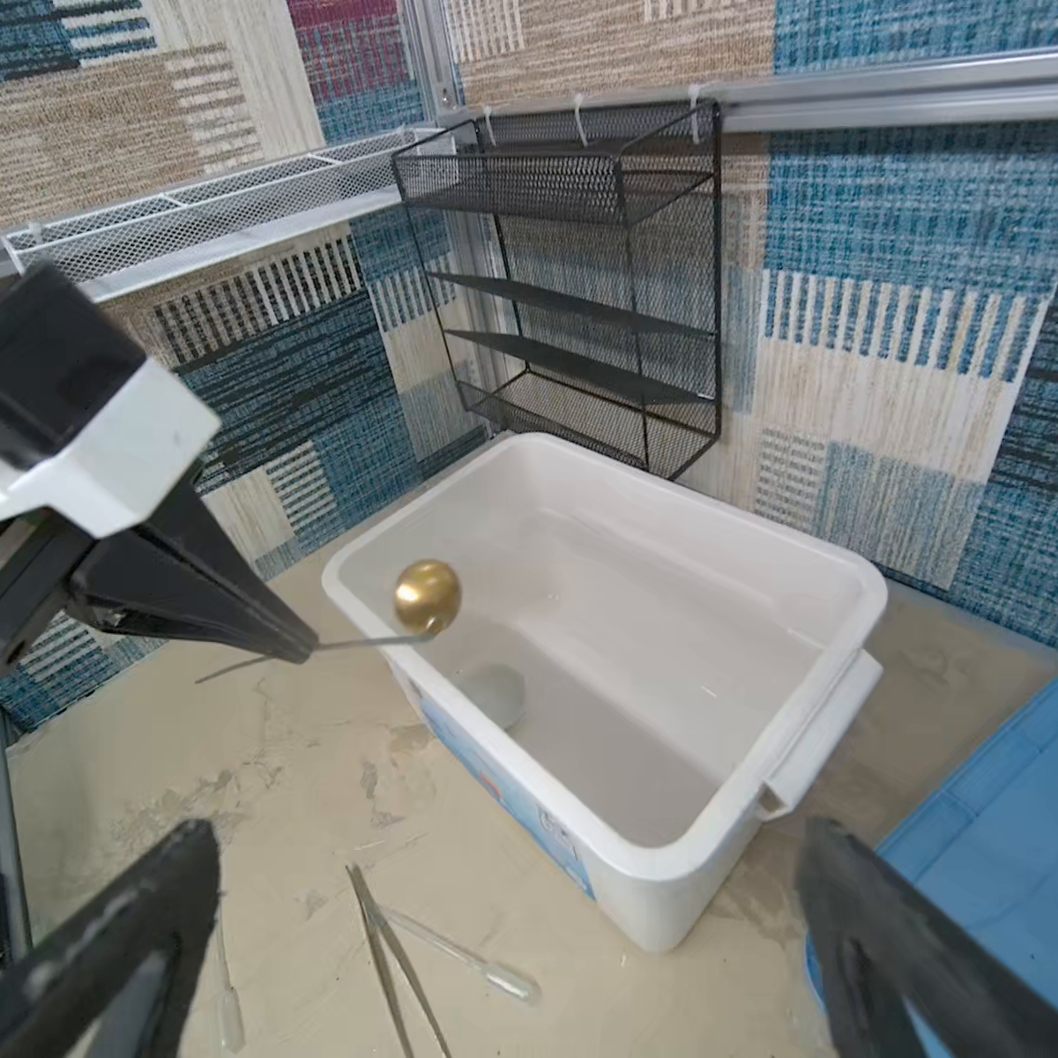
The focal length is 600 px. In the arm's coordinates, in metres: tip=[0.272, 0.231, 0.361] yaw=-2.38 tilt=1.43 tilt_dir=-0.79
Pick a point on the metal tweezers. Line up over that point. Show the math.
Metal tweezers: pixel (380, 935)
Going straight down, the gripper lands: below the picture
Gap right in the picture ≈ -0.143 m
Gap up in the picture ≈ 0.139 m
Picture right, in the arm's axes = (cos(yaw), sin(yaw)) = (cos(-2.38), sin(-2.38)) = (-0.724, -0.690)
Picture up, in the arm's axes = (-sin(yaw), cos(yaw)) = (0.690, -0.724)
Move = gap right × picture right + gap up × picture up = -0.143 × (-0.724, -0.690) + 0.139 × (0.690, -0.724) = (0.199, -0.002) m
Goal = tip + move = (0.272, 0.231) + (0.199, -0.002) = (0.471, 0.229) m
Length of the move = √(0.199² + (-0.002)²) = 0.199 m
Lined up to begin with (within 0.02 m)? 0.199 ≥ 0.02, so no
